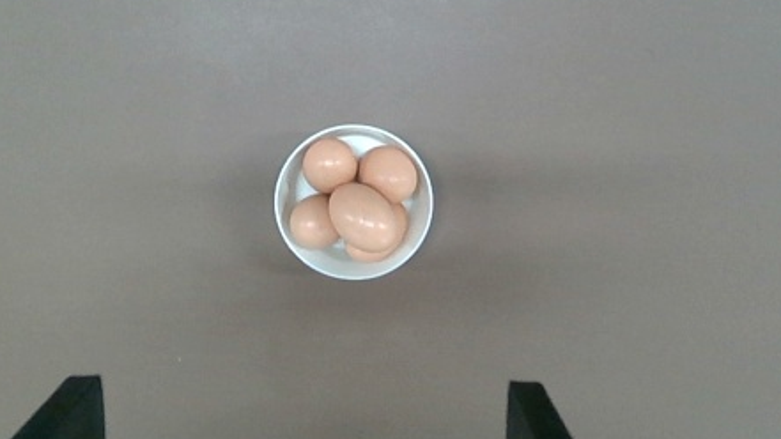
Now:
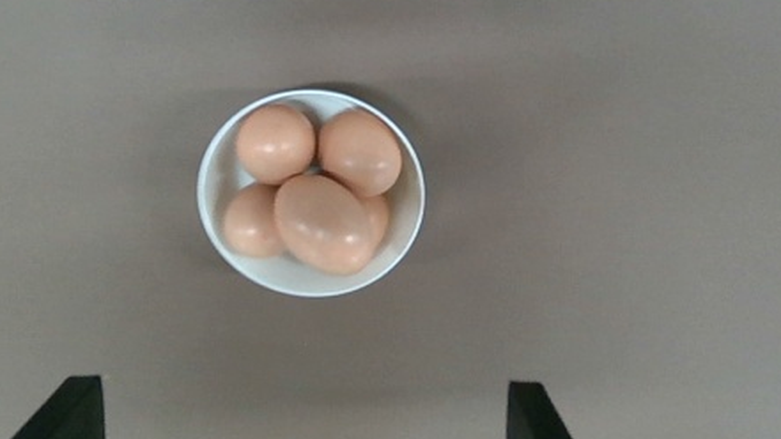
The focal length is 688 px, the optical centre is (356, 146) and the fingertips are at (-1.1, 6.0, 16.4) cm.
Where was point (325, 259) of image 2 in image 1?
[362, 244]
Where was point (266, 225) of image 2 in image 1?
[321, 219]
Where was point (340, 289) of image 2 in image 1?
[369, 274]
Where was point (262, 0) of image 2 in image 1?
[324, 71]
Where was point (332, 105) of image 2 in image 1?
[369, 140]
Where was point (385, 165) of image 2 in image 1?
[405, 179]
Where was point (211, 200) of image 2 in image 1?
[282, 205]
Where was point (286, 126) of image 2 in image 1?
[339, 150]
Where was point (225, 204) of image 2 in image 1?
[291, 209]
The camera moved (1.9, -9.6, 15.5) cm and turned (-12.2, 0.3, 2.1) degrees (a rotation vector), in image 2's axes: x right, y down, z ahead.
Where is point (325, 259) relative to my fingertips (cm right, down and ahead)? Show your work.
Same point in image 1: (362, 244)
Lens distortion: small
Corrected for the turn = (362, 244) rotated by (12.2, -0.3, -2.1) degrees = (359, 97)
Parallax in y = 97 - 259 = -162 px
Pixels from centre = 97 - 146 = -49 px
Depth = (focal length * move down - pixels from centre * move ahead) / parallax = (688 * (-9.6) - (-49) * 15.5) / (-162) = (-6604.8 - (-759.5)) / (-162) = -5845.3 / (-162) = 36.1 cm
Right of the camera = (x - centre x) * depth / focal length = (325 - 356) * 36.1 / 688 = -1.6 cm
Down from the camera = (y - centre y) * depth / focal length = (259 - 146) * 36.1 / 688 = 5.9 cm
Offset = (right, down, depth) - fingertips = (-1.6, 5.9, 36.1) - (-1.1, 6.0, 16.4) = (-0.5, -0.1, 19.7) cm
Between the fingers? no
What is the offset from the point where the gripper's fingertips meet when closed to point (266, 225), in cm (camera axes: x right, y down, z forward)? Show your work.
Same point in image 1: (321, 219)
Lens distortion: small
Corrected for the turn = (321, 219) rotated by (12.2, -0.3, -2.1) degrees = (317, 73)
Parallax in y = 73 - 225 = -152 px
Pixels from centre = 73 - 146 = -73 px
Depth = (focal length * move down - pixels from centre * move ahead) / parallax = (688 * (-9.6) - (-73) * 15.5) / (-152) = (-6604.8 - (-1131.5)) / (-152) = -5473.3 / (-152) = 36.0 cm
Right of the camera = (x - centre x) * depth / focal length = (266 - 356) * 36.0 / 688 = -4.7 cm
Down from the camera = (y - centre y) * depth / focal length = (225 - 146) * 36.0 / 688 = 4.1 cm
Offset = (right, down, depth) - fingertips = (-4.7, 4.1, 36.0) - (-1.1, 6.0, 16.4) = (-3.6, -1.9, 19.6) cm
Between the fingers? no
